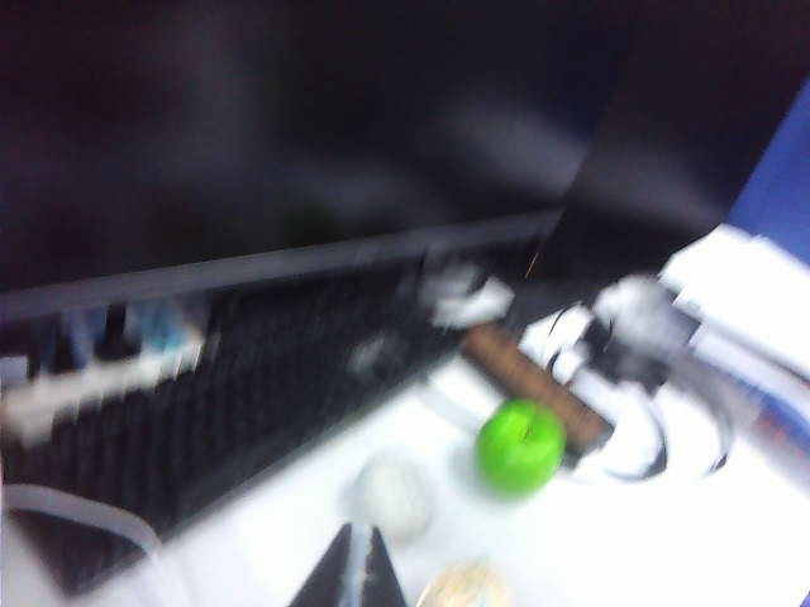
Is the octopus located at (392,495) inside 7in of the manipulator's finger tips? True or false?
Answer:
False
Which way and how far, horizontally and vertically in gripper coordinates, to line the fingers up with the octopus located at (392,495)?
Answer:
0.5in left, 11.3in down
